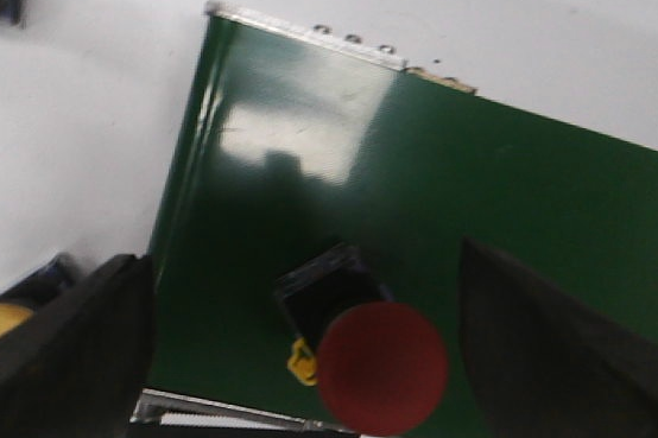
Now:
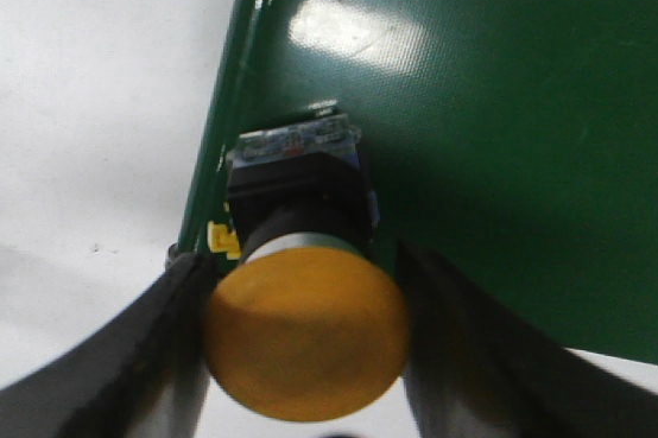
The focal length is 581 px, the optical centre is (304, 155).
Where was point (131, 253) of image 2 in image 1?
hidden
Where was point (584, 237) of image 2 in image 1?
hidden
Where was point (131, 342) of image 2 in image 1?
on the gripper
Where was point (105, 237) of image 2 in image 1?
hidden
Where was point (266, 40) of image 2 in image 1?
[190, 207]
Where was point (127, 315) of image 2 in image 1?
on the gripper
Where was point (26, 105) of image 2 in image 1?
out of view
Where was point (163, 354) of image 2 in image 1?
on the gripper
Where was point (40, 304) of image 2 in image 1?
out of view
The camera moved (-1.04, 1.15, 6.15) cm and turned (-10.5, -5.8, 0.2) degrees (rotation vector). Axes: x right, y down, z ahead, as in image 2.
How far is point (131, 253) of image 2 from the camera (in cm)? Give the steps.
Same point in image 1: hidden, so can't triangulate
Estimated depth ≈ 25.3 cm
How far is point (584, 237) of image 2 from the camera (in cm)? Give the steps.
Same point in image 1: hidden, so can't triangulate
Estimated depth ≈ 19.1 cm
